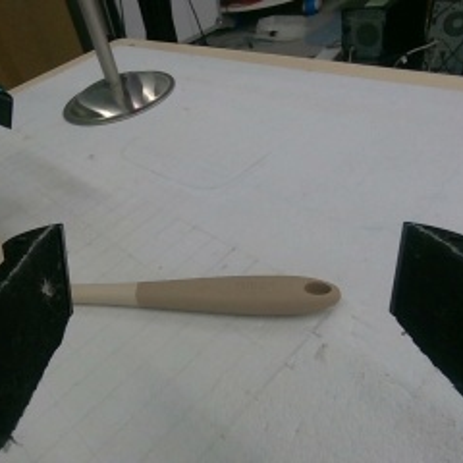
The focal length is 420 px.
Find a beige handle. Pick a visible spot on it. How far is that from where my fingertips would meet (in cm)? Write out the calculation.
Where the fingertips would meet: pixel (219, 255), depth ≈ 11.2 cm
Beige handle: pixel (222, 294), depth ≈ 23.7 cm
Forward = object depth - fingertip depth = 23.7 - 11.2 = 12.5 cm
Right of the fingertips ≈ 1.1 cm
Down from the fingertips ≈ 2.9 cm
Total distance = sqrt(forward^2 + right^2 + down^2) = sqrt(12.5^2 + 1.1^2 + 2.9^2) = 12.9 cm
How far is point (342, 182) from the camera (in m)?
0.31
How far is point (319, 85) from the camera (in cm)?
43.9
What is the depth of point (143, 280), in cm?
27.9
